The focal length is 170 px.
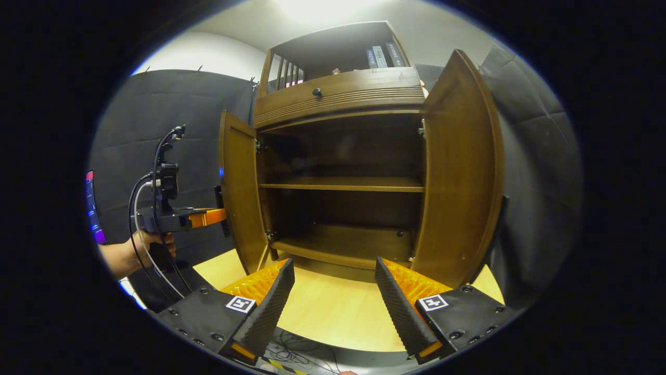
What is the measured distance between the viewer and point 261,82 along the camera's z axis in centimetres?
51.7

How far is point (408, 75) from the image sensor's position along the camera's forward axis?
0.31 metres

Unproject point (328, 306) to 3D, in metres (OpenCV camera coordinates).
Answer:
(-0.018, 0.400, 0.399)

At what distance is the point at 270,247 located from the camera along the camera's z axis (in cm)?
65.1

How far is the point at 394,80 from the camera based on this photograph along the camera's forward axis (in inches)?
13.03

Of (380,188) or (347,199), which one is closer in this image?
(380,188)

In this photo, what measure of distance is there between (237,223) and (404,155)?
0.72 metres

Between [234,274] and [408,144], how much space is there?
972 mm

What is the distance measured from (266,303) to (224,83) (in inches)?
72.40

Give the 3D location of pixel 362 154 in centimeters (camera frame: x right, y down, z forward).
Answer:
(13.7, -20.1, 77.6)

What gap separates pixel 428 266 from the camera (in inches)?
11.17

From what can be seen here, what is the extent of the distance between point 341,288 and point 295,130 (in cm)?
69.4

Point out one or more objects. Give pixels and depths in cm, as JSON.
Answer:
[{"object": "counter", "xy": [328, 312], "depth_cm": 37.2}, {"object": "shoe cabinet", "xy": [344, 172], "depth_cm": 83.2}]

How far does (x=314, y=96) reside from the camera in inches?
16.80

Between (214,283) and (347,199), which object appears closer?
(214,283)

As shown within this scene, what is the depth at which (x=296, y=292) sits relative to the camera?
1.530 ft

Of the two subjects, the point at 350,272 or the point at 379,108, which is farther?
the point at 350,272

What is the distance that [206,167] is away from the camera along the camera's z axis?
1.03 meters
